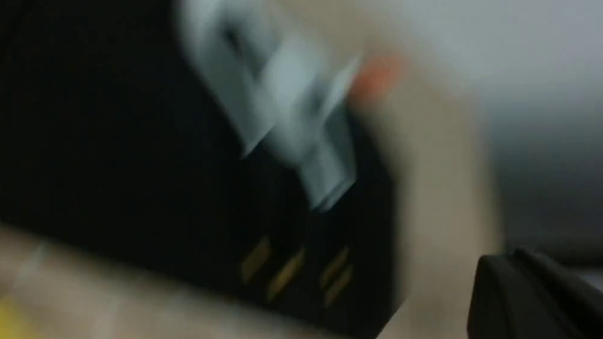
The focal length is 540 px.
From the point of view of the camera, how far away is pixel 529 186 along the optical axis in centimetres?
106.2

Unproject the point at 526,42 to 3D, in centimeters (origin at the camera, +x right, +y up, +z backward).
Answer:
(31.6, 17.9, -76.0)

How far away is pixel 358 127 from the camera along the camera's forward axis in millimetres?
553

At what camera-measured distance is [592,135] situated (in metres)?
0.92

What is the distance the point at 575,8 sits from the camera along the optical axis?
27.50 inches

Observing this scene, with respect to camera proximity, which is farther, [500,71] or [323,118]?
[500,71]

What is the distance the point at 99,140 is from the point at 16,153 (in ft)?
0.16

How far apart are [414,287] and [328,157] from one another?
205mm

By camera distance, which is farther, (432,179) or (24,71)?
(432,179)

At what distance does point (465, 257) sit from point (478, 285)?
0.66 m

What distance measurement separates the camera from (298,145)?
18.49 inches

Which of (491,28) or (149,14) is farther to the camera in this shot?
(491,28)

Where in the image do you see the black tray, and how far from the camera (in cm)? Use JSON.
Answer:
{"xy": [66, 137], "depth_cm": 30.7}

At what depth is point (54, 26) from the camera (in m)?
0.31

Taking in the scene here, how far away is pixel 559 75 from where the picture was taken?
2.652 ft

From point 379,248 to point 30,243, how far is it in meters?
0.35

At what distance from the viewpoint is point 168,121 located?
36.4 cm

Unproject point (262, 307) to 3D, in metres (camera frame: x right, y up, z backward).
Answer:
(-0.030, -0.106, -0.415)
